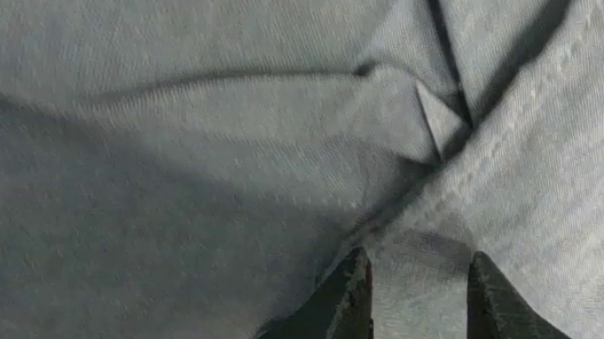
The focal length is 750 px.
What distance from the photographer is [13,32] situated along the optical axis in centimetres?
10.2

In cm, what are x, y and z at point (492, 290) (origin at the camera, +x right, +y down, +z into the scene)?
(3.1, 2.0, 11.8)

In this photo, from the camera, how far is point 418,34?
0.411 feet

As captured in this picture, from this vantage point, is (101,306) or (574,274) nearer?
(101,306)

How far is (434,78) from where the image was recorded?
0.427 ft

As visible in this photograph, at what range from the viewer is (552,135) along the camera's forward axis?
14.0 cm

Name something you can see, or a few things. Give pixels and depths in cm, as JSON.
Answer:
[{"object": "grey cloth", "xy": [195, 17], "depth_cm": 11.1}]

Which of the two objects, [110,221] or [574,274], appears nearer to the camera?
[110,221]

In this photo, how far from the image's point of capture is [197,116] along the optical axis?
118 mm

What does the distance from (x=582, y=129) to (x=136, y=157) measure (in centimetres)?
8.4

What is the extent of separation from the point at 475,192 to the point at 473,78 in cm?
2.3

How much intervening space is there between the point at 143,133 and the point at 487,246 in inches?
2.81

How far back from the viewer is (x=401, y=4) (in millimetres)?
122

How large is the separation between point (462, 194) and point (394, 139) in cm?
1.9

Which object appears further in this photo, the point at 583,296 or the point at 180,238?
the point at 583,296

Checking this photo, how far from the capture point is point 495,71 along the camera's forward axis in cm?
13.1

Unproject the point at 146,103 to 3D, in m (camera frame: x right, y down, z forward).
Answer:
(-0.022, -0.010, 0.113)

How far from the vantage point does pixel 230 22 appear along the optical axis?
11.3 centimetres
